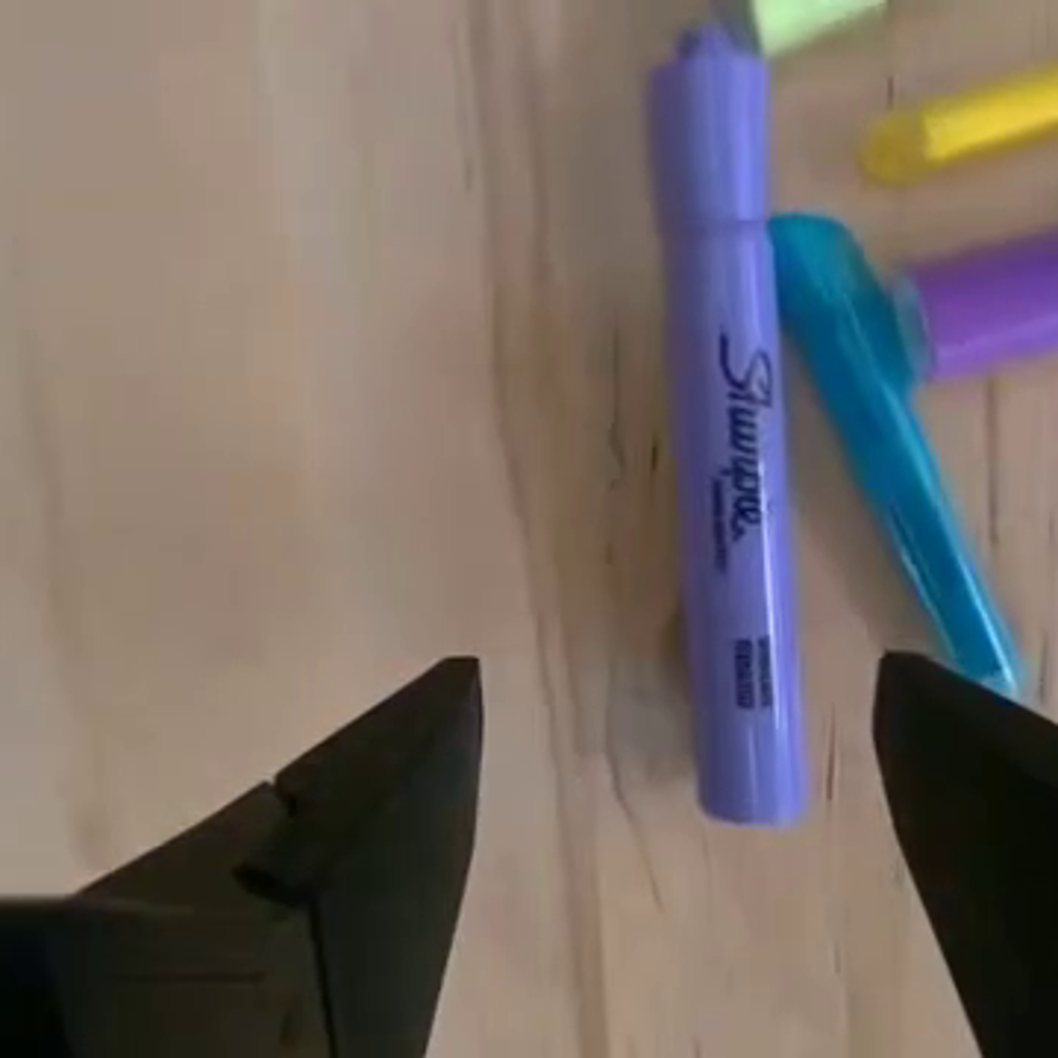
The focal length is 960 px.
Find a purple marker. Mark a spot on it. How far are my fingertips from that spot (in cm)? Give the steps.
Where the fingertips would meet: pixel (691, 697), depth ≈ 10.9 cm
Purple marker: pixel (709, 89), depth ≈ 13.8 cm
Ahead = object depth - fingertip depth = 13.8 - 10.9 = 2.9 cm
Right of the fingertips ≈ 0.6 cm
Down from the fingertips ≈ -8.3 cm
Distance = √(ahead² + right² + down²) = √(2.9² + 0.6² + (-8.3)²) = 8.8 cm
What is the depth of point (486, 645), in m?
0.168
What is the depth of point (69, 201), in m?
0.159
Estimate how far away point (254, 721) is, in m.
0.172
